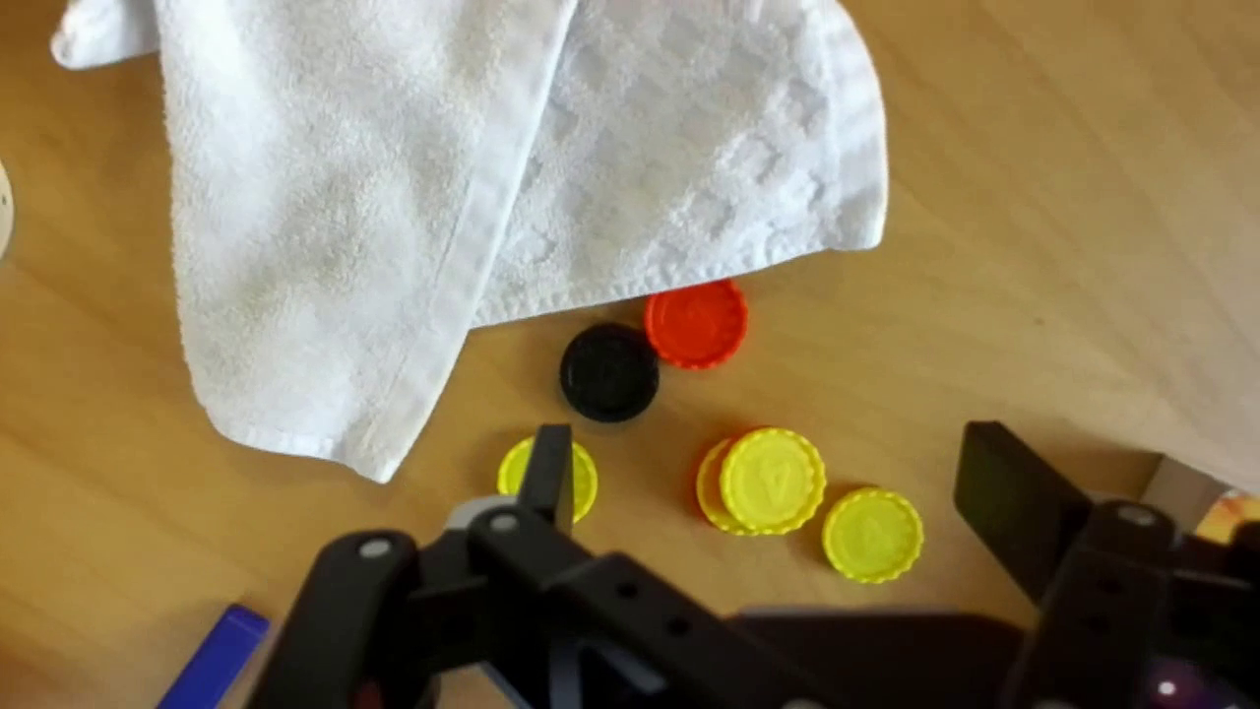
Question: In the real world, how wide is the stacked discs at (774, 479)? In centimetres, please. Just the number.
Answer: 3.9

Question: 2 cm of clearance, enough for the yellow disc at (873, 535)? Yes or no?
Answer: no

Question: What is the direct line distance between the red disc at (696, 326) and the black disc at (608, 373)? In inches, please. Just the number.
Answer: 1.2

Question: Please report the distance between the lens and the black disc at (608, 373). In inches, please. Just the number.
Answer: 8.9

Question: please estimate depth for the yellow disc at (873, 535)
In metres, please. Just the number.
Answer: 0.234

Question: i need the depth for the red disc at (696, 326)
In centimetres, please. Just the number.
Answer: 22.4

